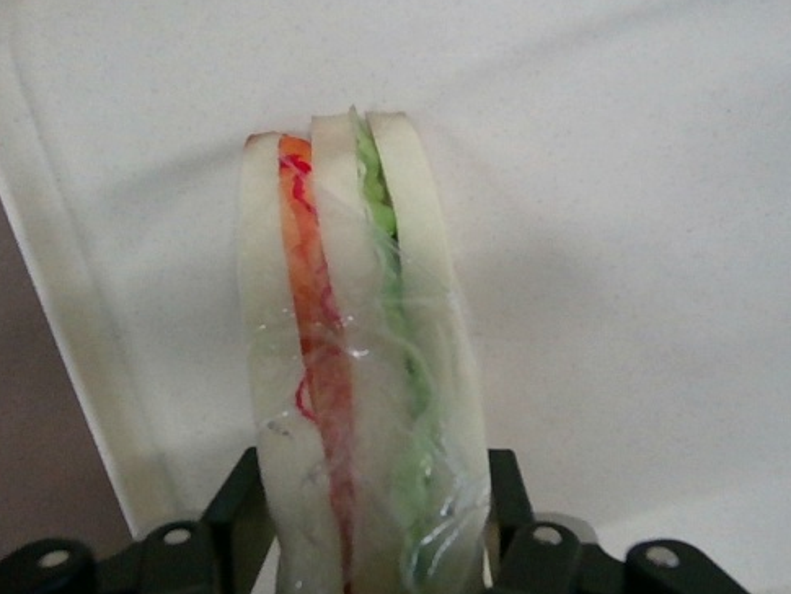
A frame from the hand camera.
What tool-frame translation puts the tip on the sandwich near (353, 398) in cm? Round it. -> left by 0 cm / up by 3 cm / back by 4 cm
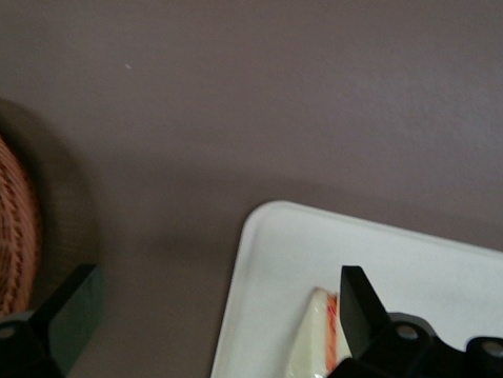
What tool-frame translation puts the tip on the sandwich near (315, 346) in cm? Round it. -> right by 6 cm / down by 15 cm / forward by 16 cm
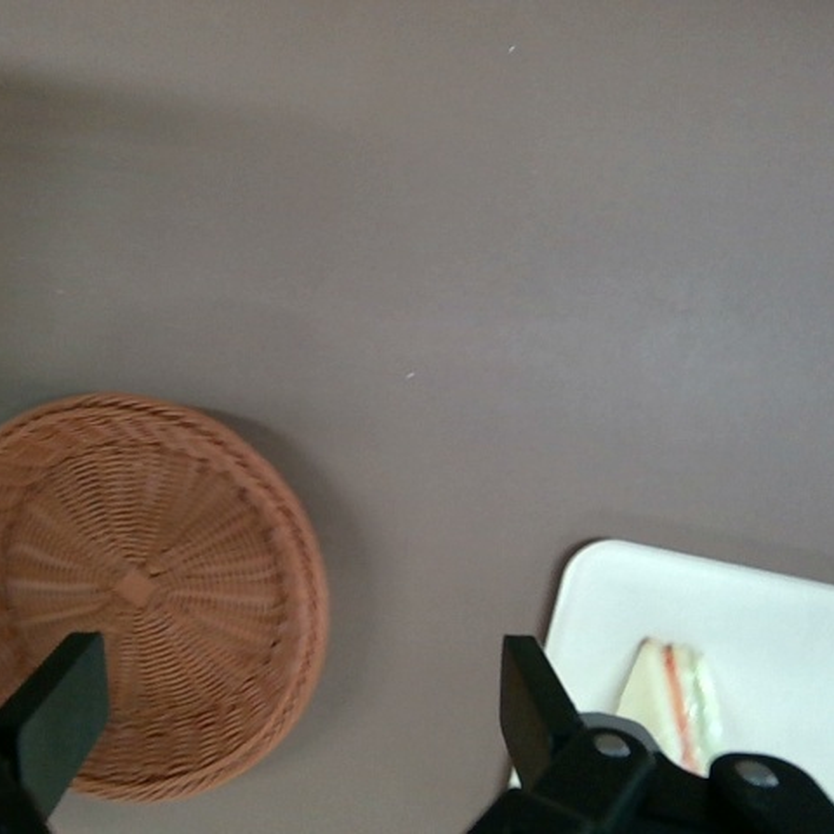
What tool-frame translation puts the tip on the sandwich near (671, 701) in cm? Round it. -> right by 24 cm / down by 20 cm / forward by 30 cm
